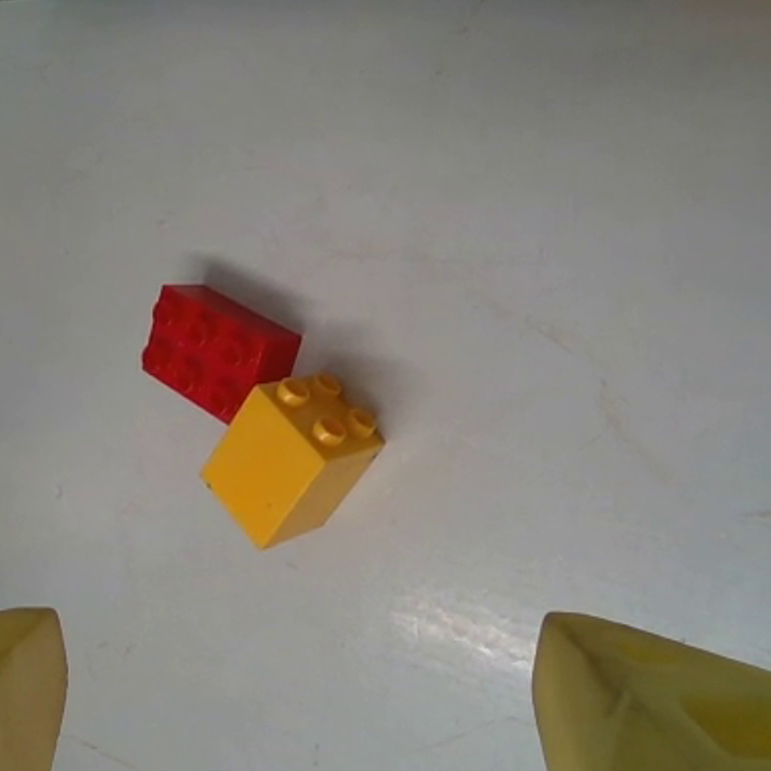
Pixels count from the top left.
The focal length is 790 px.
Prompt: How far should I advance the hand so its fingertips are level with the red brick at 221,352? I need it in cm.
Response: 15.5cm.

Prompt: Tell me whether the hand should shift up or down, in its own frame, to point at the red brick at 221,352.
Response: Down.

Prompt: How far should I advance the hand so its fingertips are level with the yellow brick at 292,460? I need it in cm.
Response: 11.6cm.

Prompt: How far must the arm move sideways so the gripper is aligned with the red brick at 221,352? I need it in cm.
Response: Left: 2.4cm.

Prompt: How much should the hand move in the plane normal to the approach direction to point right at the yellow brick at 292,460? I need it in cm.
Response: Left: 0.2cm, down: 5.0cm.

